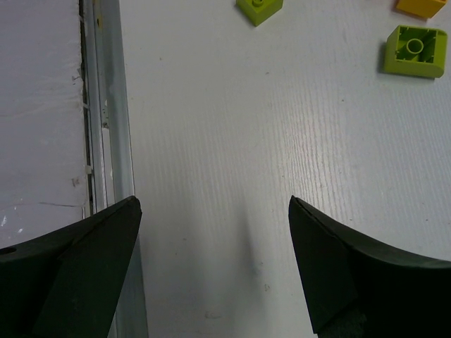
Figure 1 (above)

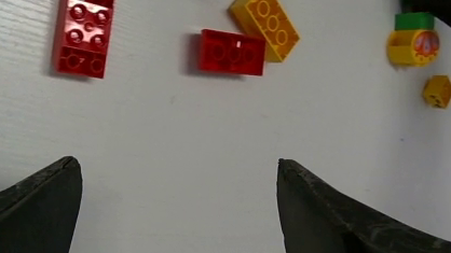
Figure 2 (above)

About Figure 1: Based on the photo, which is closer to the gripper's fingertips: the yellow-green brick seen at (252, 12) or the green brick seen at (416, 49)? yellow-green brick
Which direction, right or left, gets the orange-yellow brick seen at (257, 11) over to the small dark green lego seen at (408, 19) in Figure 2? right
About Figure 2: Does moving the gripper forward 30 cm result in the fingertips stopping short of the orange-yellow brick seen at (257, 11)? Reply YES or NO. NO
